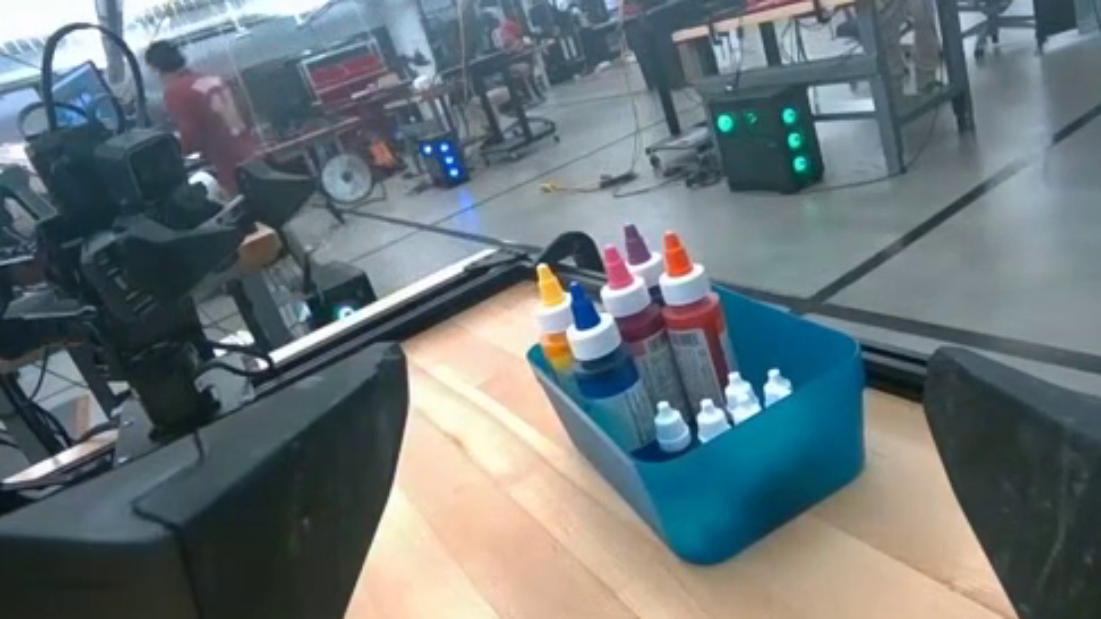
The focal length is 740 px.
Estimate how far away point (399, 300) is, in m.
0.794
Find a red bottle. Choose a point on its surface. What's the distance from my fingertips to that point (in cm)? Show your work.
Where the fingertips would meet: pixel (669, 405), depth ≈ 10.9 cm
Red bottle: pixel (701, 345), depth ≈ 38.8 cm
Forward = object depth - fingertip depth = 38.8 - 10.9 = 27.9 cm
Right of the fingertips ≈ 4.4 cm
Down from the fingertips ≈ 1.6 cm
Total distance = sqrt(forward^2 + right^2 + down^2) = sqrt(27.9^2 + 4.4^2 + 1.6^2) = 28.3 cm
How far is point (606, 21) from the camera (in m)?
4.383
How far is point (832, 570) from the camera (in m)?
0.317
